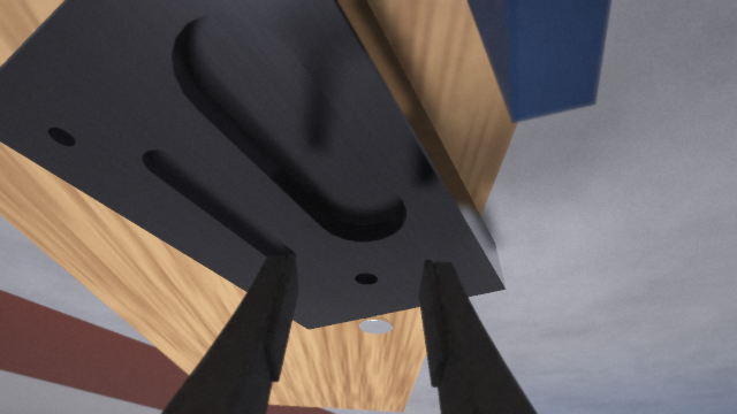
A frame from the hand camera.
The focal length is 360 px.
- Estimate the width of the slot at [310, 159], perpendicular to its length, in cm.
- 2.9 cm
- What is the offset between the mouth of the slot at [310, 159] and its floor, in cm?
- 0.7 cm
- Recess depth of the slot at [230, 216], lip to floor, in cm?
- 0.4 cm
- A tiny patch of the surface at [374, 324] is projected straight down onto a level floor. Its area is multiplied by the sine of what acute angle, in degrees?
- 88 deg
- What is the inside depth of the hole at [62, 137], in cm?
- 0.3 cm
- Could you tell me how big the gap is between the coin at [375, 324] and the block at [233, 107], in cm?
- 4.3 cm
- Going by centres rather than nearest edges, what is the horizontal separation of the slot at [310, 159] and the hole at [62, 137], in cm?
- 6.6 cm
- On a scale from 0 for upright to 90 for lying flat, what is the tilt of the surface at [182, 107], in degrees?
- 90 deg
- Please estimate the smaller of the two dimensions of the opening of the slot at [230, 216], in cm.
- 1.2 cm
